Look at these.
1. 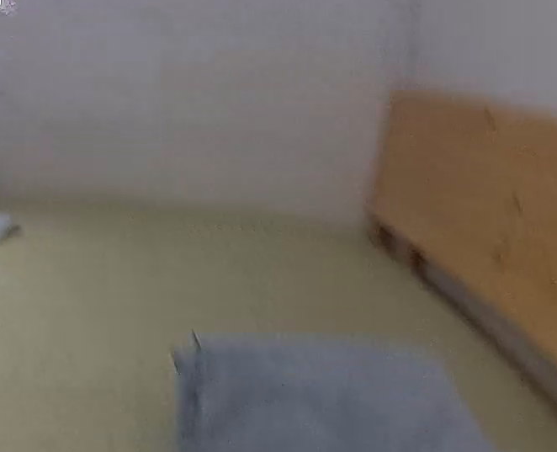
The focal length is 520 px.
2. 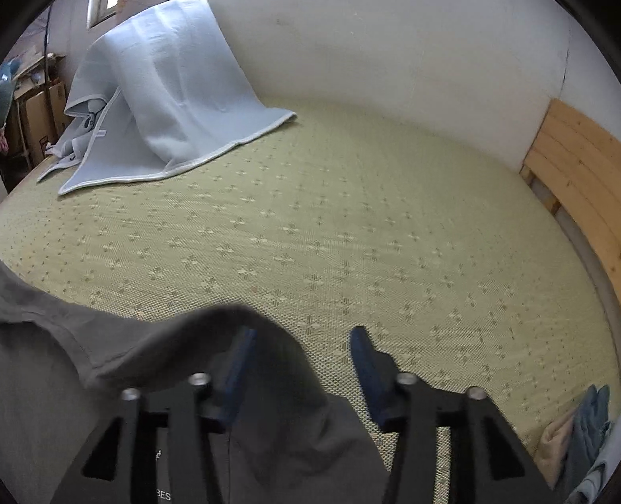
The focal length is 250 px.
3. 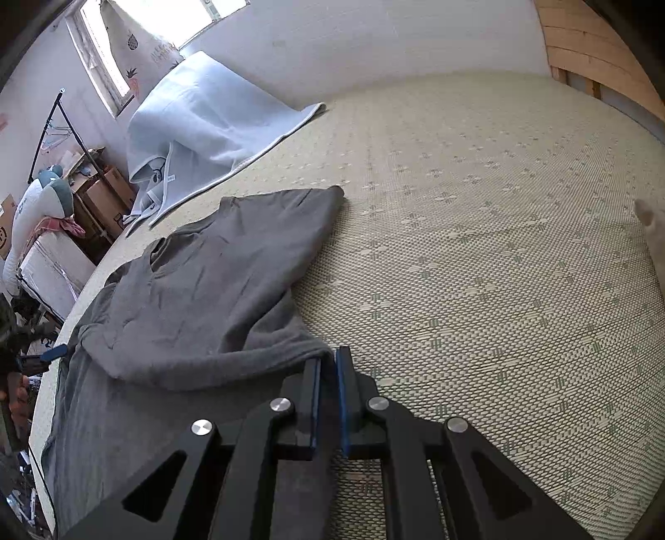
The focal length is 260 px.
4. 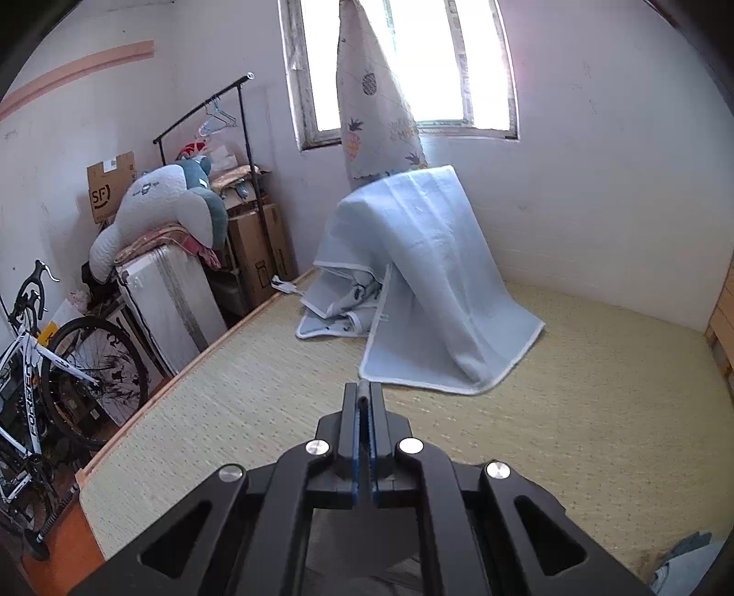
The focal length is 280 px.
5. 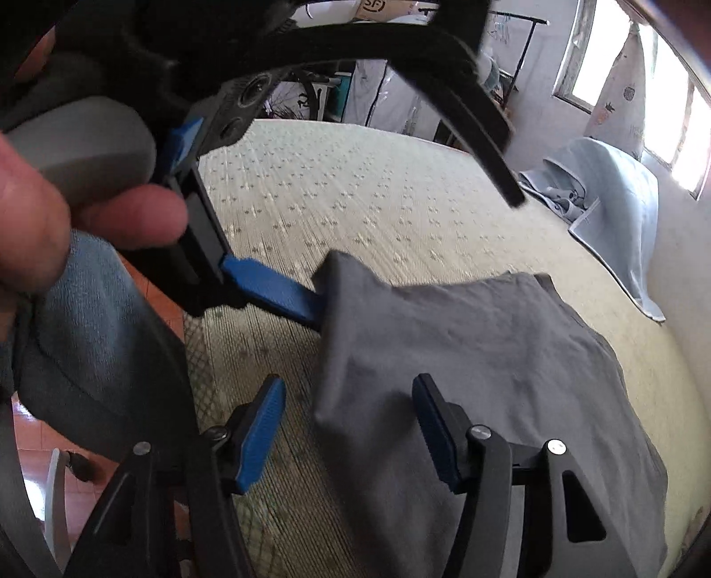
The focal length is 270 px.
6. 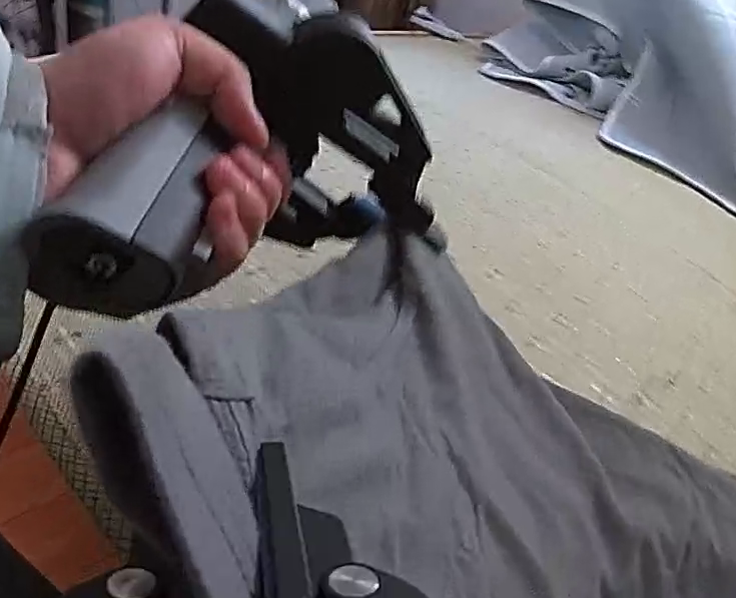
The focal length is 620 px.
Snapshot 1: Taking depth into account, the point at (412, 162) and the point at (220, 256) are 0.56 meters apart.
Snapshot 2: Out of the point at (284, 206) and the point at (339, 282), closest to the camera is the point at (339, 282).
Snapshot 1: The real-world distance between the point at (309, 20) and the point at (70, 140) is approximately 0.73 meters.
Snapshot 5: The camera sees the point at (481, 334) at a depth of 0.18 meters.
